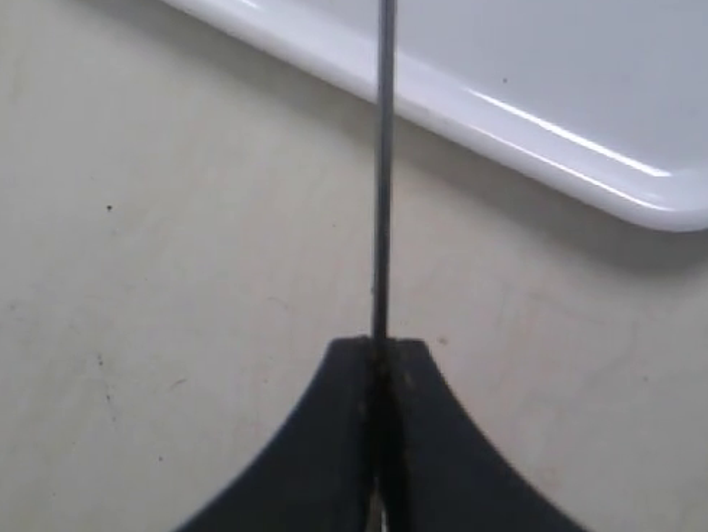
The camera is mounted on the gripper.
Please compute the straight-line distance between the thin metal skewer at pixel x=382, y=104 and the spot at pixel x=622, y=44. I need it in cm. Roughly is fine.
7 cm.
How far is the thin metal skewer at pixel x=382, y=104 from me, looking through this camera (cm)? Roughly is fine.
22 cm.
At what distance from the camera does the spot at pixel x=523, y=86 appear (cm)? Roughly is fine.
21 cm.
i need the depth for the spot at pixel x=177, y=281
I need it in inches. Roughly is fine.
10 in.
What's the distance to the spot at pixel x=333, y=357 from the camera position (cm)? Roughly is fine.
11 cm.
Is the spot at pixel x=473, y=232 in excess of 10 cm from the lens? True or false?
True.
